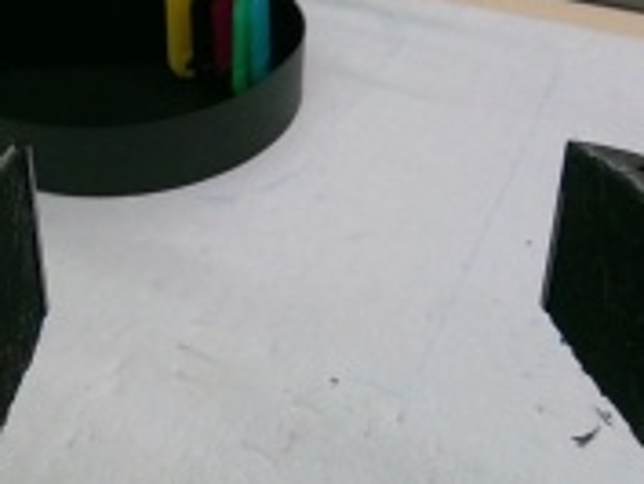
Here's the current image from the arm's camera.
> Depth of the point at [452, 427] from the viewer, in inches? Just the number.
8.4
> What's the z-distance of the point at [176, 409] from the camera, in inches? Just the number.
8.3
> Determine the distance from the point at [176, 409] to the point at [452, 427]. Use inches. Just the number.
2.9
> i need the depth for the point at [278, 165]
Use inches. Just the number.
11.8
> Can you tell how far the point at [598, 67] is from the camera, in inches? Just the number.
14.5
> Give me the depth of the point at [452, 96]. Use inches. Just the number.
13.5
